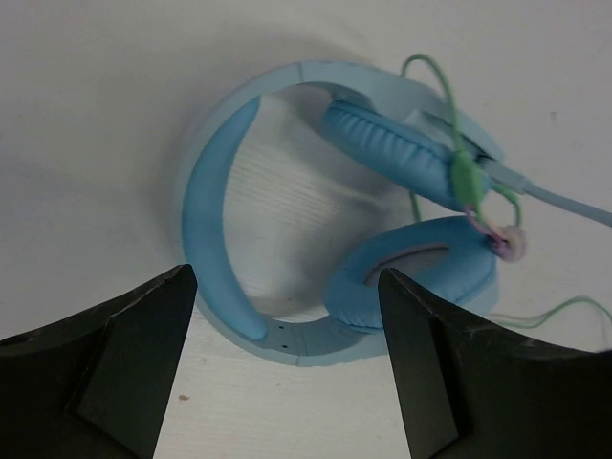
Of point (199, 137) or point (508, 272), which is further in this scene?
point (508, 272)

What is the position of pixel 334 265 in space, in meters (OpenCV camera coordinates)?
(0.027, 0.025, 0.290)

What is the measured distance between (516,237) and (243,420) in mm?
230

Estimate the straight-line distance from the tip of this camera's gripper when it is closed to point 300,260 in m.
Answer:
0.129

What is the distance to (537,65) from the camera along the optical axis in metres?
0.332

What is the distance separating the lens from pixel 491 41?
30.8 centimetres

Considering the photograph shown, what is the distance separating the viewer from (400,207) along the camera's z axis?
0.304 metres

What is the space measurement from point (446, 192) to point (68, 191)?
0.698 feet

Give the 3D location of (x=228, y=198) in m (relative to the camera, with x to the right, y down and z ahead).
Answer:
(-0.047, -0.023, 0.250)

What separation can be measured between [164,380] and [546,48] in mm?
400

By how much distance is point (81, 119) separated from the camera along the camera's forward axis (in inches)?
8.31

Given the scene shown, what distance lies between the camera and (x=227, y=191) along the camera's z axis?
0.817 ft

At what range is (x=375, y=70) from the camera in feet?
0.631

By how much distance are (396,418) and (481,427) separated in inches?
12.42

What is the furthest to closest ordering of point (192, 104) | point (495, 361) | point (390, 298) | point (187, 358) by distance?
point (187, 358) → point (192, 104) → point (390, 298) → point (495, 361)

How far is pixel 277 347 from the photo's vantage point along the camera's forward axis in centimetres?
23.5

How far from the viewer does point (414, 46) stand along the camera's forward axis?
0.282m

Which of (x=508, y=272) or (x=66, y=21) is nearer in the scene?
(x=66, y=21)

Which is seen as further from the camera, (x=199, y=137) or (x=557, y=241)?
(x=557, y=241)

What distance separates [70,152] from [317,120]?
0.512ft

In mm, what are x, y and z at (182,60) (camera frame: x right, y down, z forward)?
(-70, -104, 225)

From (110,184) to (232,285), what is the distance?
0.311 ft

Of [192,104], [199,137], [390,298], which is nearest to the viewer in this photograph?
[390,298]

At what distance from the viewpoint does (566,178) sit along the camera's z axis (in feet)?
1.228

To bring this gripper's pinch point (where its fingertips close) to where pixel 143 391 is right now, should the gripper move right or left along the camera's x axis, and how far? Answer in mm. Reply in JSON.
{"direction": "left", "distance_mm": 38}

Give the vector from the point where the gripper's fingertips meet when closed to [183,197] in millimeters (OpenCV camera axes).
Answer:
(-55, -35, 48)

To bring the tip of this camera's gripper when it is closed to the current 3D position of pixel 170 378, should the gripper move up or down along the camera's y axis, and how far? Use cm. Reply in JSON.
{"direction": "down", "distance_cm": 3.2}
